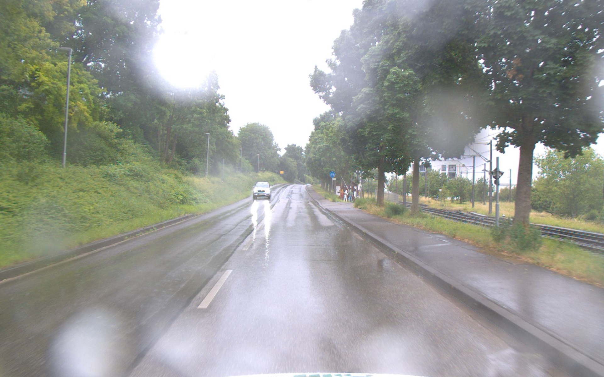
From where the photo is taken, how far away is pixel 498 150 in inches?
513

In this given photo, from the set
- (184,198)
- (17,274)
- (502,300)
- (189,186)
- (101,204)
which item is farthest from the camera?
(189,186)

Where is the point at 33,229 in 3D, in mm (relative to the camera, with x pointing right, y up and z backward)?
(-6239, -960, -11604)

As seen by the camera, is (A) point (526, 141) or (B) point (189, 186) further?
(B) point (189, 186)

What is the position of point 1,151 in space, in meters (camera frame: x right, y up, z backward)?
(-12.95, 1.39, -21.53)

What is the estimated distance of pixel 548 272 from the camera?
27.4 ft

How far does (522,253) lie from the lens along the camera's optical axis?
10.3 m

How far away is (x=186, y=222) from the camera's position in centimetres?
2116

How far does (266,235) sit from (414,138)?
301 inches

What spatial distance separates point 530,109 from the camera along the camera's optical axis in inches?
404

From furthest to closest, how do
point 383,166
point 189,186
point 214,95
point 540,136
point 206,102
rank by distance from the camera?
point 206,102, point 214,95, point 189,186, point 383,166, point 540,136

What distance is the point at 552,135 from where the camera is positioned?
1073 centimetres

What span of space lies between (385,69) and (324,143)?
36.5m

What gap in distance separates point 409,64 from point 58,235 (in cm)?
927

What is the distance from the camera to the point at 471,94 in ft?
44.5

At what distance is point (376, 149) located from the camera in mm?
30037

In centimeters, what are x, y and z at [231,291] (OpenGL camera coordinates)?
(-109, -147, -734)

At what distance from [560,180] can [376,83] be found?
5299 cm

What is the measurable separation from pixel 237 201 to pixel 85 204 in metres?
27.9

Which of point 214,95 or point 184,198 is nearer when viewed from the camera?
point 184,198

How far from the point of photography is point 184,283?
8.13 m

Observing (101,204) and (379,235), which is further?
(101,204)

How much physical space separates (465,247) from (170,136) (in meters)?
49.4
